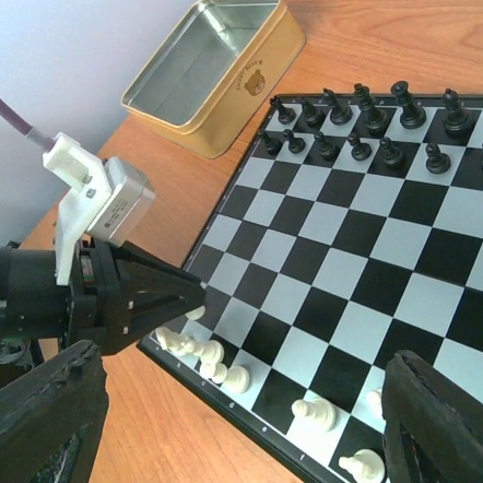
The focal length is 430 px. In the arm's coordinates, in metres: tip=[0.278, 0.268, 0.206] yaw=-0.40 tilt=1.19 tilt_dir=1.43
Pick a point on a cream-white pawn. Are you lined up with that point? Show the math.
Cream-white pawn: at (319, 412)
Going straight down, the gripper lands at: (442, 455)
Offset right in the image ≈ -0.059 m
Offset up in the image ≈ 0.025 m
Image right, in the arm's axes = (cos(yaw), sin(yaw)) = (cos(-0.40), sin(-0.40)) = (0.921, -0.389)
Image up, in the arm's axes = (-sin(yaw), cos(yaw)) = (0.389, 0.921)
Move = offset right * image right + offset up * image up = -0.059 * (0.921, -0.389) + 0.025 * (0.389, 0.921) = (-0.045, 0.046) m
Goal = tip + move = (0.278, 0.268) + (-0.045, 0.046) = (0.233, 0.314) m
Distance to move = sqrt((-0.045)^2 + 0.046^2) = 0.064 m
Lined up (within 0.02 m)? 0.064 >= 0.02, so no
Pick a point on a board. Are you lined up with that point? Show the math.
Board: at (341, 263)
Going straight down, the gripper lands at: (442, 455)
Offset right in the image ≈ -0.037 m
Offset up in the image ≈ 0.122 m
Image right, in the arm's axes = (cos(yaw), sin(yaw)) = (cos(-0.40), sin(-0.40)) = (0.921, -0.389)
Image up, in the arm's axes = (-sin(yaw), cos(yaw)) = (0.389, 0.921)
Move = offset right * image right + offset up * image up = -0.037 * (0.921, -0.389) + 0.122 * (0.389, 0.921) = (0.013, 0.127) m
Goal = tip + move = (0.278, 0.268) + (0.013, 0.127) = (0.291, 0.395) m
Distance to move = sqrt(0.013^2 + 0.127^2) = 0.128 m
Lined up (within 0.02 m)? 0.128 >= 0.02, so no
